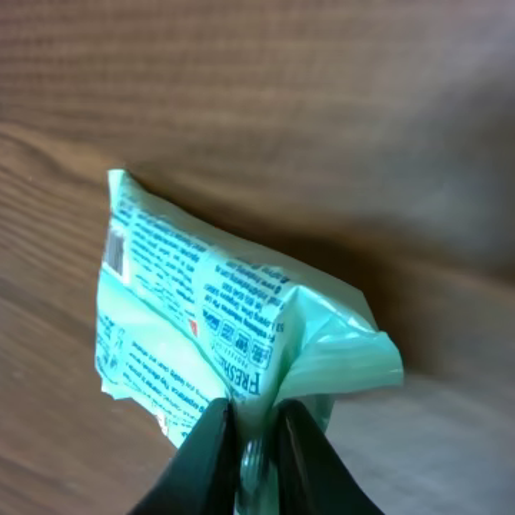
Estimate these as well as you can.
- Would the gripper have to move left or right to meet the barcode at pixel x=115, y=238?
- Looks like left.
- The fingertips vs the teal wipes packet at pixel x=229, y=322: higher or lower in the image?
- In the image, the fingertips appear lower than the teal wipes packet at pixel x=229, y=322.
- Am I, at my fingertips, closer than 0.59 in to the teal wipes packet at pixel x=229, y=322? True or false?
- False
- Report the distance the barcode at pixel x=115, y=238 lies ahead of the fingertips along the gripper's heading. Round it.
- 7 cm more.
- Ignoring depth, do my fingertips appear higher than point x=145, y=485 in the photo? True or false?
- True.
